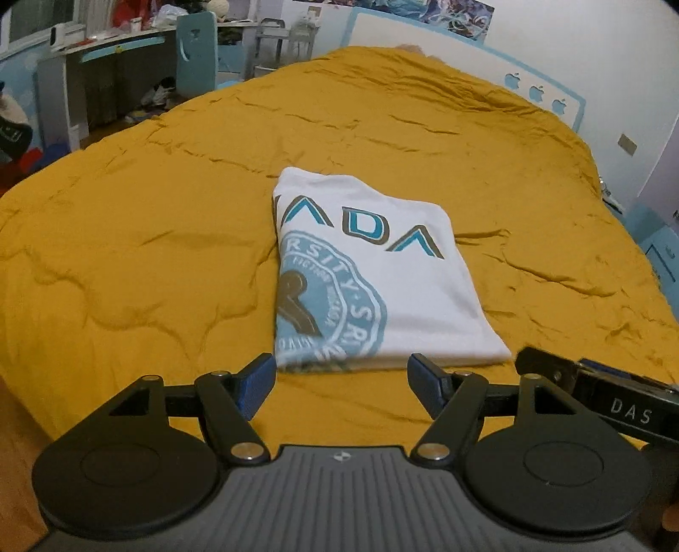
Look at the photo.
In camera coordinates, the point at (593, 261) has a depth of 58 centimeters.
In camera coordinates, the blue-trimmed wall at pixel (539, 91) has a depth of 143 centimeters.
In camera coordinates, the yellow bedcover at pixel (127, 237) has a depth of 29 centimeters.
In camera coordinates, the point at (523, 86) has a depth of 146 centimeters.
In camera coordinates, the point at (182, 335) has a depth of 23 centimeters.
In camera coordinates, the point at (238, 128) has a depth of 60 centimeters.
